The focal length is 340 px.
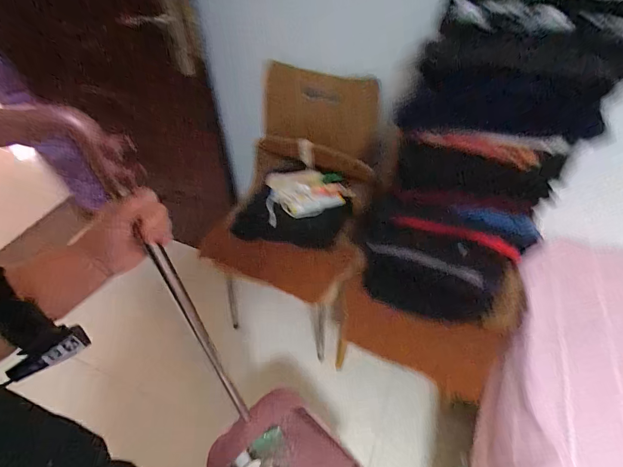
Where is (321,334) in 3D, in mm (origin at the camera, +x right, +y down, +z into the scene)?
(36, 356, 1198)

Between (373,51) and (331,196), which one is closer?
(373,51)

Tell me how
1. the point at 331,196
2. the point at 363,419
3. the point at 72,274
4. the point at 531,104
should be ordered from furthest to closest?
the point at 363,419, the point at 331,196, the point at 531,104, the point at 72,274

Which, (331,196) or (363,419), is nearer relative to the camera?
(331,196)

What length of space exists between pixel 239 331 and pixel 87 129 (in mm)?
1046

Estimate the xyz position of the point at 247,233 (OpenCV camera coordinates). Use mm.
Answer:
(-192, 1, 1016)

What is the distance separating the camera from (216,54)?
78.6 centimetres

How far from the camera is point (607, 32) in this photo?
19.77 inches

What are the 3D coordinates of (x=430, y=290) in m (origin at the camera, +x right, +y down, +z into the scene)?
(0.320, 0.153, 0.914)

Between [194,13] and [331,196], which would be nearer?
[194,13]

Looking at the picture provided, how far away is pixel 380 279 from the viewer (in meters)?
0.936

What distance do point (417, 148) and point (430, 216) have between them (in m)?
0.168

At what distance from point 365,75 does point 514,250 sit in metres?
0.513

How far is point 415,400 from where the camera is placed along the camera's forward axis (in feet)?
3.418

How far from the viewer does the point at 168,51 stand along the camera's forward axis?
32.72 inches

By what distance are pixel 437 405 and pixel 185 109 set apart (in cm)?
114.8

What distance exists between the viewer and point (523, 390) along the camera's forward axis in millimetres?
735

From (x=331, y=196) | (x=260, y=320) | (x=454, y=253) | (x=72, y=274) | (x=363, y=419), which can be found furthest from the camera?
(x=260, y=320)

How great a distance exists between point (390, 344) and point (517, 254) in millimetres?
464

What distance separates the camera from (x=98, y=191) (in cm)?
36.4

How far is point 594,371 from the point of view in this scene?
0.835 metres

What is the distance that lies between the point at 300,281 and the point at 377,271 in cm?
22.9

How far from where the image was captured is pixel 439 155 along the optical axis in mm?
686
